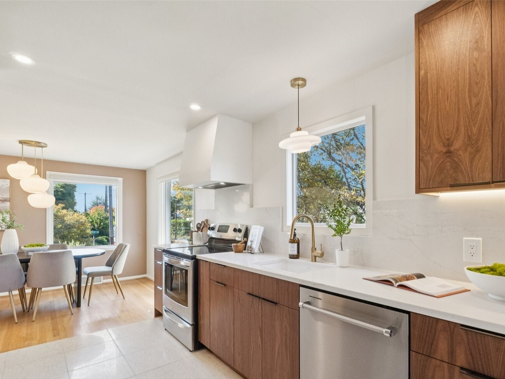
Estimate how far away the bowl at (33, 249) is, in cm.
378.8
